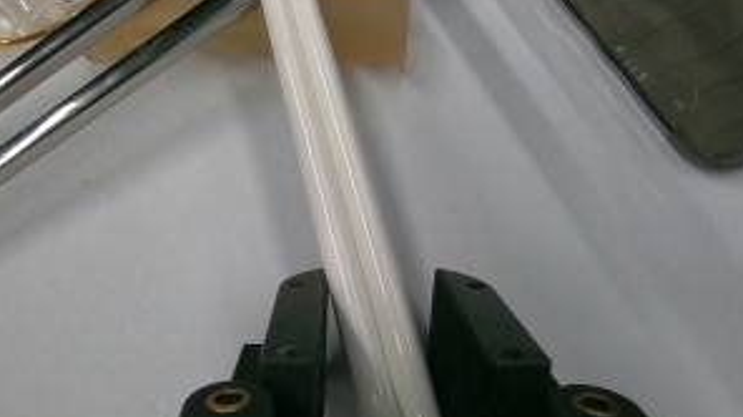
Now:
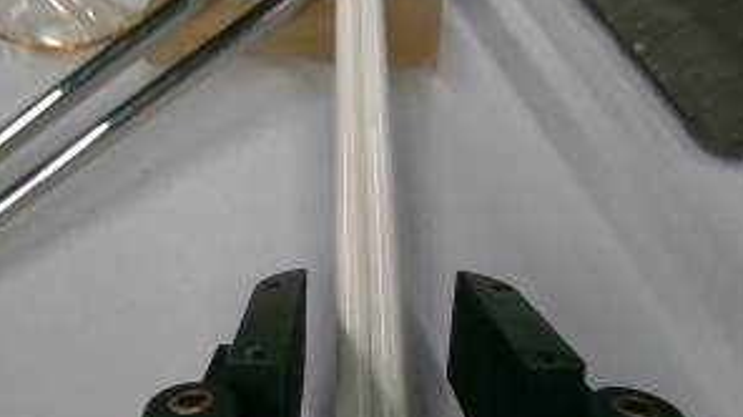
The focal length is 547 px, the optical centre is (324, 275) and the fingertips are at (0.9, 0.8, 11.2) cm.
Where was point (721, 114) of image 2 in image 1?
[706, 123]
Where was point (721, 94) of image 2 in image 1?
[706, 101]
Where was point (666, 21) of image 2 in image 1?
[647, 22]
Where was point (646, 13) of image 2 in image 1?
[626, 14]
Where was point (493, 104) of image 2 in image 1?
[465, 108]
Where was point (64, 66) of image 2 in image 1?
[0, 60]
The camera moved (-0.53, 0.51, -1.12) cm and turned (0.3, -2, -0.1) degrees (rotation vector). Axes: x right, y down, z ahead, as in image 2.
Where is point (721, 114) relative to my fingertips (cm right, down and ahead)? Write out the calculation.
Match in image 1: (706, 123)
Lens distortion: small
Corrected for the turn = (706, 123) rotated by (-0.3, 2, 0.1) degrees = (735, 123)
Shift in x = 735 − 721 = 14 px
Pixels from centre = 735 − 324 = 411 px
Depth = (focal length × move right − pixels from centre × move ahead) / shift = (547 × (-0.53) − 411 × (-1.12)) / 14 = (-289.91 − (-460.32)) / 14 = 170.41 / 14 = 12.2 cm
Right of the camera = (x − centre x) × depth / focal length = (721 − 324) × 12.2 / 547 = 8.9 cm
Down from the camera = (y − centre y) × depth / focal length = (114 − 275) × 12.2 / 547 = -3.6 cm
Offset = (right, down, depth) − fingertips = (8.9, -3.6, 12.2) − (0.9, 0.8, 11.2) = (8.0, -4.4, 1.0) cm
Is that point where the fingertips would close? no
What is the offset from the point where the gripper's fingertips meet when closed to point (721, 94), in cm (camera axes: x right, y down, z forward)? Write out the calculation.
Match in image 1: (706, 101)
Lens distortion: small
Corrected for the turn = (706, 101) rotated by (-0.3, 2, 0.1) degrees = (735, 100)
Shift in x = 735 − 721 = 14 px
Pixels from centre = 735 − 324 = 411 px
Depth = (focal length × move right − pixels from centre × move ahead) / shift = (547 × (-0.53) − 411 × (-1.12)) / 14 = (-289.91 − (-460.32)) / 14 = 170.41 / 14 = 12.2 cm
Right of the camera ≈ 9.0 cm
Down from the camera ≈ -4.1 cm
Offset = (right, down, depth) − fingertips = (9.0, -4.1, 12.2) − (0.9, 0.8, 11.2) = (8.1, -4.9, 1.0) cm
Is that point where the fingertips would close? no
